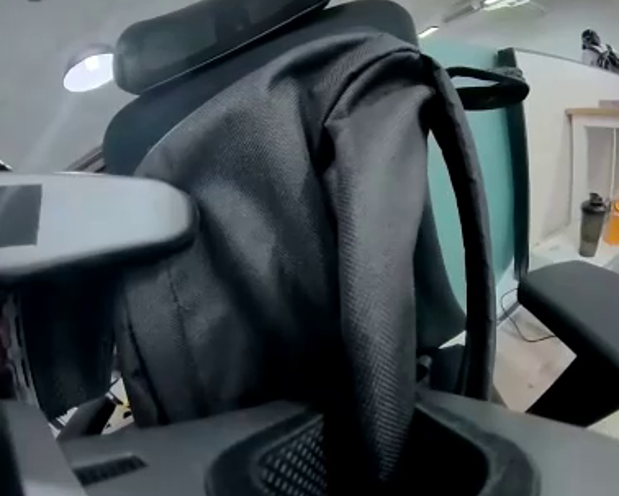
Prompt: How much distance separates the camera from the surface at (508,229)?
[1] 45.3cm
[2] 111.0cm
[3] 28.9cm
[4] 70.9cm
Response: 4

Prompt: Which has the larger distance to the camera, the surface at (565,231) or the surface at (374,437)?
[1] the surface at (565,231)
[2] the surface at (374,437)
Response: 1

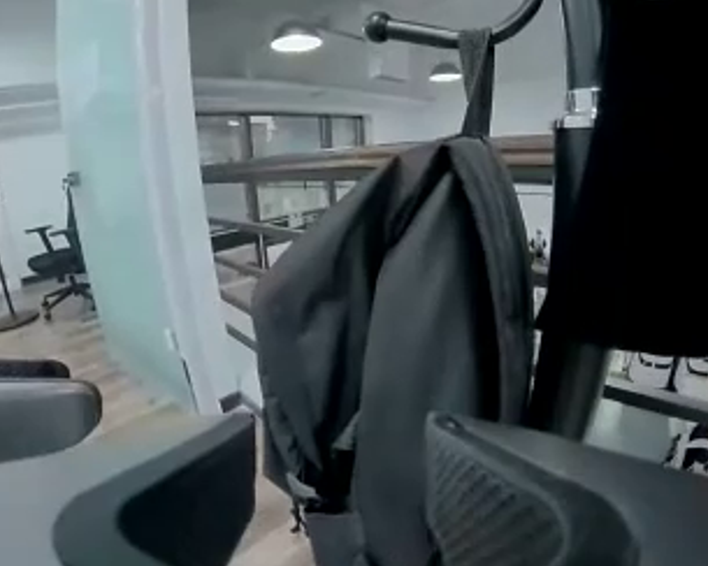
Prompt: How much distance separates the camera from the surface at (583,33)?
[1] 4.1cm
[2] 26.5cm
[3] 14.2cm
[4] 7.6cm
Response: 3

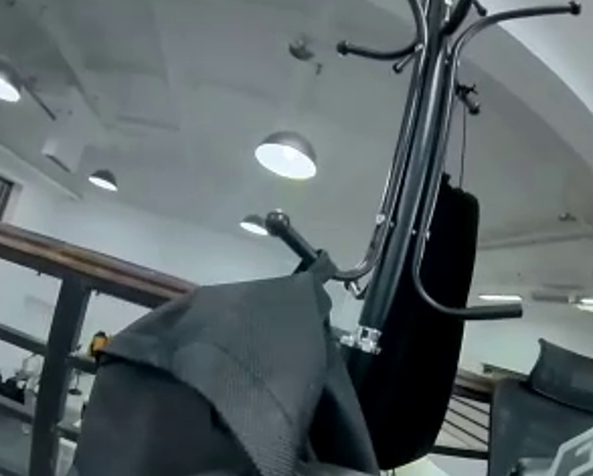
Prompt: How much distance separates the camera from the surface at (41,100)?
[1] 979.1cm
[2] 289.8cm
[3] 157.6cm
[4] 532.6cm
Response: 2

